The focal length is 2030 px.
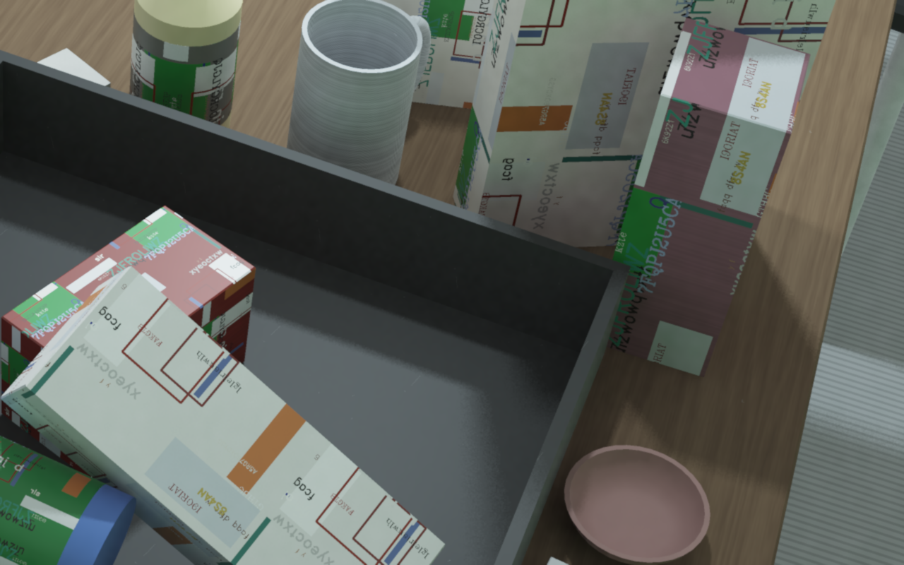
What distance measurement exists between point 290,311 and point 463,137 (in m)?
0.207

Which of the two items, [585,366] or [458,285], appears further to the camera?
[458,285]

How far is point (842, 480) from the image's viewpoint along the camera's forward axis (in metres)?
2.150

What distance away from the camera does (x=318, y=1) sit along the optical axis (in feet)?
4.645

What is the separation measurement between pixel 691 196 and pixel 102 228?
1.172ft

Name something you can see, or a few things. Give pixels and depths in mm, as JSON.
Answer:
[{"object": "mug", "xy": [354, 99], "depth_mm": 1212}, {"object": "box", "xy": [204, 442], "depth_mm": 940}]

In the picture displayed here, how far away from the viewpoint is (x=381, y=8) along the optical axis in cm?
124.9

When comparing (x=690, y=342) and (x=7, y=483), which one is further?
(x=690, y=342)

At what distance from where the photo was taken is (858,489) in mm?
2145

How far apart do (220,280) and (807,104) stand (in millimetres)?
508

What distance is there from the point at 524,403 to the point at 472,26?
273 mm

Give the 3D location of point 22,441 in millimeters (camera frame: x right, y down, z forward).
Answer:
(-233, 86, 1098)

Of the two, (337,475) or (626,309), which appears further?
(626,309)

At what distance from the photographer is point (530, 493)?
1.033 meters

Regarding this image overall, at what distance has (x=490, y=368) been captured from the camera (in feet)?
3.902

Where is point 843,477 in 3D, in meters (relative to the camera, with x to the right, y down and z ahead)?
(0.416, 0.207, 2.153)

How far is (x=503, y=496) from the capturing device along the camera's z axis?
44.20 inches

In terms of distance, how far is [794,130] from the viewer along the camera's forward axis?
1396mm
